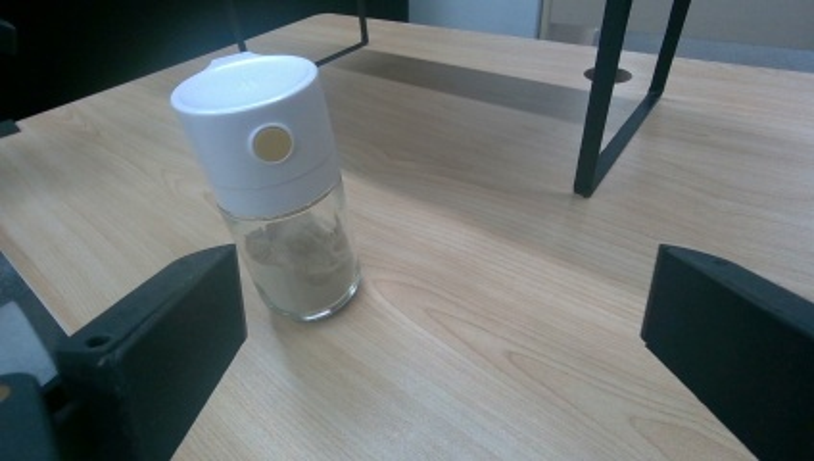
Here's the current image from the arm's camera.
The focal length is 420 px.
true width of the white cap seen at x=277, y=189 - 0.06 m.
